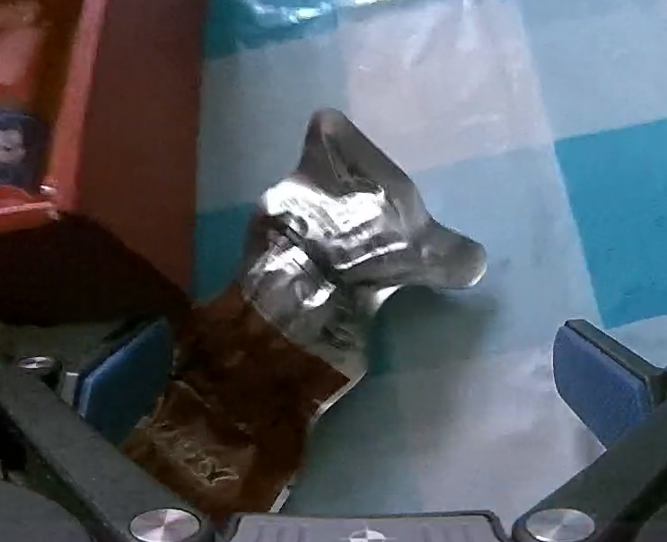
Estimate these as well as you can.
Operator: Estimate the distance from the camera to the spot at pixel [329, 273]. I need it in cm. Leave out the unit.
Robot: 16.5
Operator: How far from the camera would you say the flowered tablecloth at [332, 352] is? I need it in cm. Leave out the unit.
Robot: not found
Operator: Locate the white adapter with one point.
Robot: not found
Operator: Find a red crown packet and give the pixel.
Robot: no red crown packet visible
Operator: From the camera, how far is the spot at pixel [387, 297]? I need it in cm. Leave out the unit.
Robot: 16.8
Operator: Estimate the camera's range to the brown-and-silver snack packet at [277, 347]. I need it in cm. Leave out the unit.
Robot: 16.4
